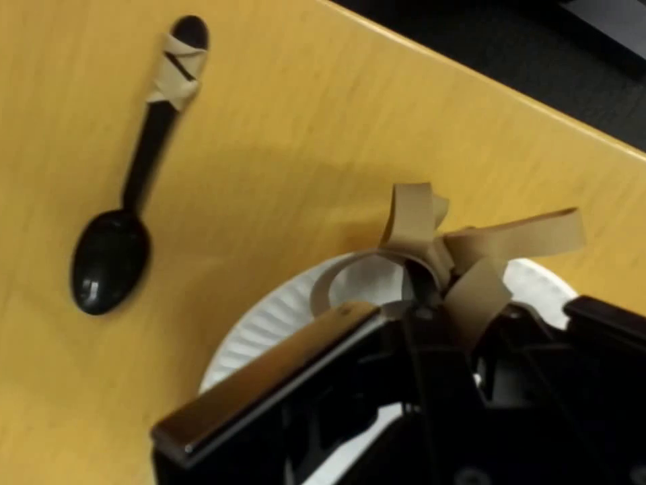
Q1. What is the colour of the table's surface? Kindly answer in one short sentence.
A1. The table's surface is a yellowish wood colour.

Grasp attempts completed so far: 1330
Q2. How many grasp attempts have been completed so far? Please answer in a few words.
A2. 1330 grasp attempts.

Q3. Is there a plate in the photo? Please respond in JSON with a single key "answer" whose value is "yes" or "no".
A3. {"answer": "yes"}

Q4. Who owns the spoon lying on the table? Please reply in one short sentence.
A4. The photo does not show who owns the spoon.

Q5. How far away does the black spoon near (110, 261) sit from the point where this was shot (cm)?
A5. 25.8 centimetres.

